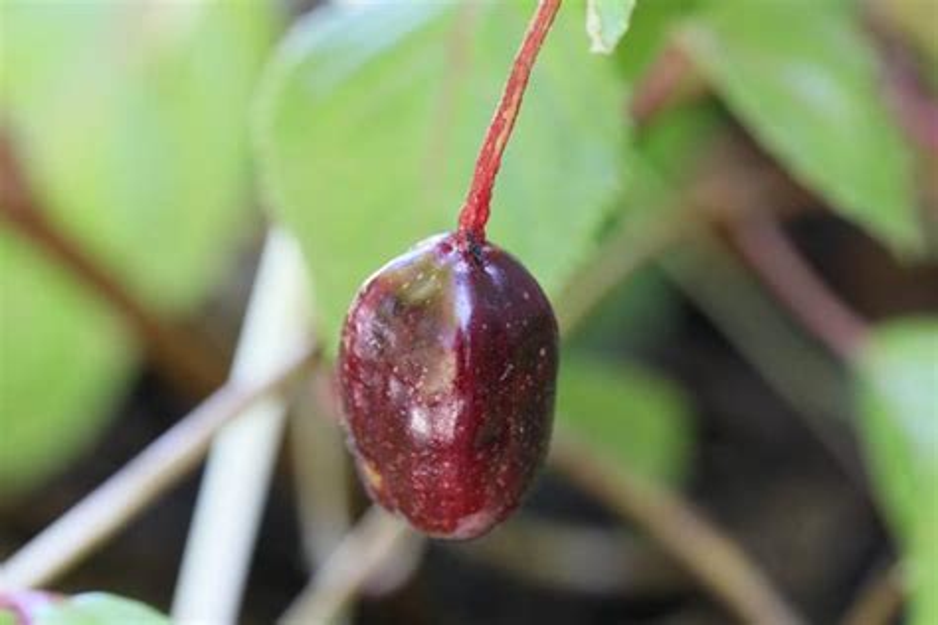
| the ripe fruit at <448, 384> - width | 11 millimeters |
| the ripe fruit at <448, 384> span | 16 millimeters |
| camera range to the ripe fruit at <448, 384> | 140 millimeters |
